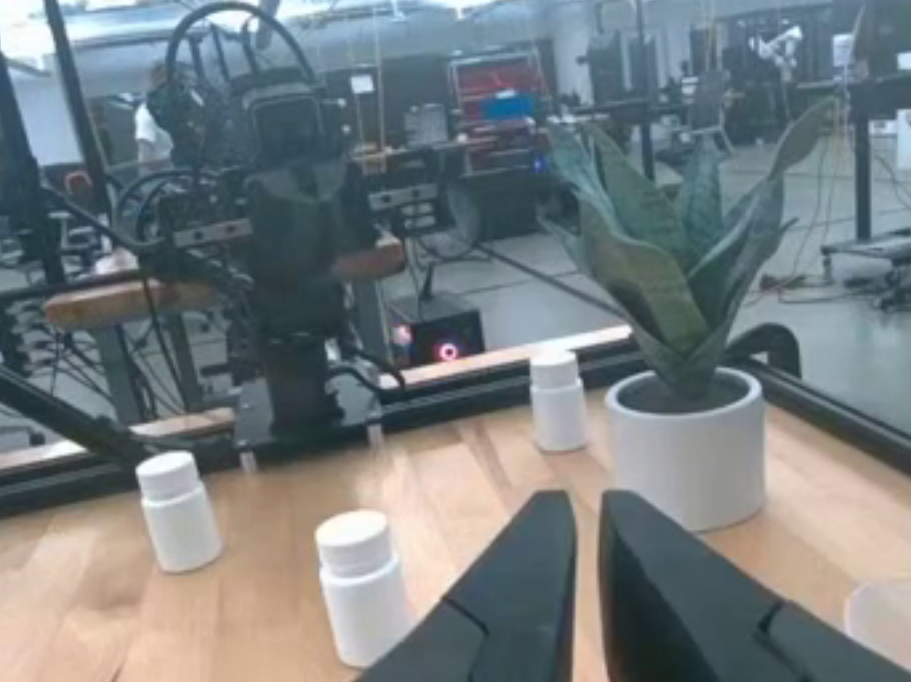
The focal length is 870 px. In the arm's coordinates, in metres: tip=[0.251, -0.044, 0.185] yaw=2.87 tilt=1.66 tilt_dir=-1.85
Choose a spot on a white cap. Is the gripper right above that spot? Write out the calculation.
White cap: at (355, 542)
Where the gripper would land: below the image
Offset right in the image ≈ -0.103 m
Offset up in the image ≈ 0.277 m
Image right, in the arm's axes = (cos(yaw), sin(yaw)) = (cos(2.87), sin(2.87)) = (-0.963, 0.268)
Image up, in the arm's axes = (-sin(yaw), cos(yaw)) = (-0.268, -0.963)
Move = offset right · image right + offset up · image up = -0.103 · (-0.963, 0.268) + 0.277 · (-0.268, -0.963) = (0.025, -0.294) m
Goal = tip + move = (0.251, -0.044) + (0.025, -0.294) = (0.276, -0.338) m
Distance to move = √(0.025² + (-0.294)²) = 0.295 m
Lined up (within 0.02 m)? 0.295 ≥ 0.02, so no
